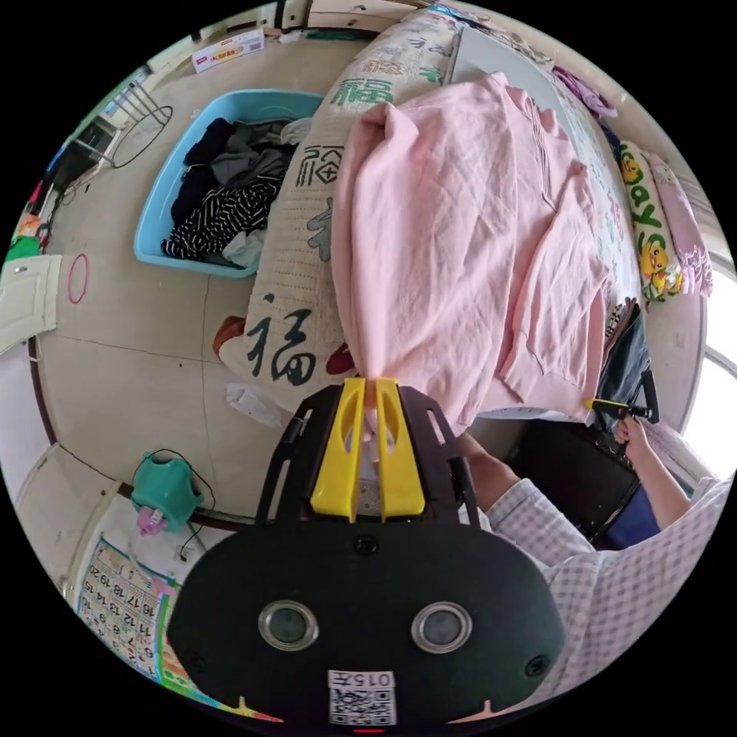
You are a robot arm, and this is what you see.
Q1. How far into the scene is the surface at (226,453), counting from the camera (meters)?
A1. around 0.834 meters

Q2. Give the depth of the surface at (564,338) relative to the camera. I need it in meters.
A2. around 0.359 meters

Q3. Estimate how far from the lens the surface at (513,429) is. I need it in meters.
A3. around 1.277 meters

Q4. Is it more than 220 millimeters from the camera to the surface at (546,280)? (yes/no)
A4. yes

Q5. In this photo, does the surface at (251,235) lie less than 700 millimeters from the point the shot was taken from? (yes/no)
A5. yes

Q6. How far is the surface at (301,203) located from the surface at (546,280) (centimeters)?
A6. around 42.3 centimeters

